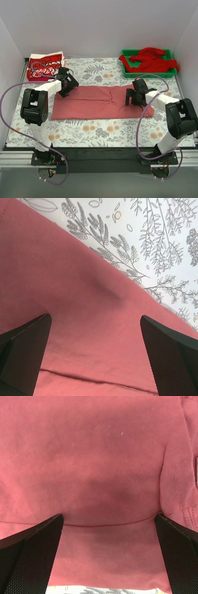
Comparing the spot at pixel (26, 558) with the spot at pixel (124, 497), the object at greater depth is the spot at pixel (124, 497).
The estimated distance from the spot at pixel (86, 409) to the spot at pixel (105, 557) is 13.4 centimetres.
The spot at pixel (25, 554) has a depth from the camera of 8.7 centimetres.
Going straight from the spot at pixel (124, 497) to the spot at pixel (25, 554) covers 8.5 centimetres.
Looking through the camera, the spot at pixel (86, 409) is about 11.9 centimetres away.
